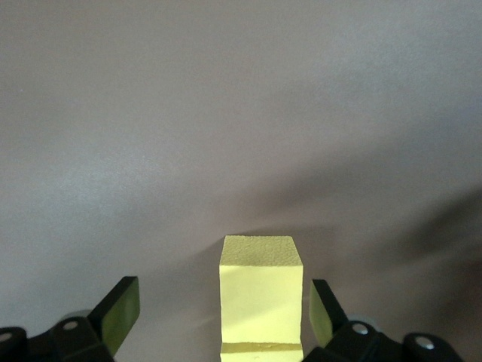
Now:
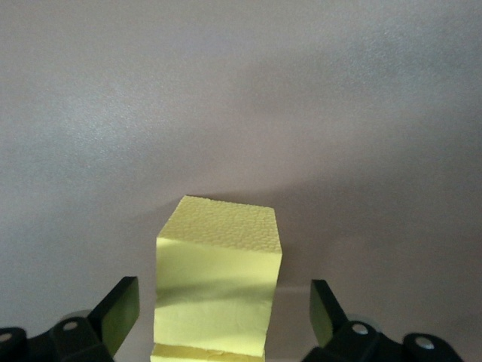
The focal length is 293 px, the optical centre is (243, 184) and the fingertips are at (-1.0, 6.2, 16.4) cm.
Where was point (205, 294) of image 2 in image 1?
[254, 301]
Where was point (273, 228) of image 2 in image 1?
[293, 250]
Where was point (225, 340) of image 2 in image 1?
[271, 334]
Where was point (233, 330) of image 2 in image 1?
[276, 326]
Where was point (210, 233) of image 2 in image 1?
[252, 258]
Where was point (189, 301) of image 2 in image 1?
[243, 308]
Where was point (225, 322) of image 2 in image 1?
[270, 320]
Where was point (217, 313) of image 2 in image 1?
[263, 314]
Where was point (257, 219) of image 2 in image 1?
[281, 245]
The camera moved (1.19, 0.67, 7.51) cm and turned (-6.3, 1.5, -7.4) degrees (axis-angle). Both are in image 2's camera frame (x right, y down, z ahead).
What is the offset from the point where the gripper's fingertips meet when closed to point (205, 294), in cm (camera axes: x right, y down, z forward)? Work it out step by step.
In image 1: (254, 301)
Lens distortion: small
Corrected for the turn = (254, 301) rotated by (6.3, -1.5, 7.4) degrees = (234, 265)
Disparity in x = 234 − 205 = 29 px
Pixels from centre = 234 − 243 = -9 px
Depth = (focal length × move right − pixels from centre × move ahead) ÷ disparity = (293 × 1.19 − (-9) × 7.51) ÷ 29 = (348.67 − (-67.59)) ÷ 29 = 416.26 ÷ 29 = 14.4 cm
Right of the camera = (x − centre x) × depth ÷ focal length = (205 − 243) × 14.4 ÷ 293 = -1.9 cm
Down from the camera = (y − centre y) × depth ÷ focal length = (294 − 184) × 14.4 ÷ 293 = 5.4 cm
From the fingertips = (right, down, depth) − fingertips = (-1.9, 5.4, 14.4) − (-1.0, 6.2, 16.4) = (-0.9, -0.8, -2.0) cm
Between the fingers? yes
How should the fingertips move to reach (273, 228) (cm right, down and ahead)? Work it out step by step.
In image 1: (293, 250)
Lens distortion: small
Corrected for the turn = (293, 250) rotated by (6.3, -1.5, 7.4) degrees = (278, 222)
Disparity in y = 222 − 228 = -6 px, too small to triangulate
Depth ≈ 16.5 cm
Right of the camera = (x − centre x) × depth ÷ focal length = (273 − 243) × 16.5 ÷ 293 = 1.7 cm
Down from the camera = (y − centre y) × depth ÷ focal length = (228 − 184) × 16.5 ÷ 293 = 2.5 cm
From the fingertips = (right, down, depth) − fingertips = (1.7, 2.5, 16.5) − (-1.0, 6.2, 16.4) = (2.7, -3.7, 0.1) cm
Between the fingers? no
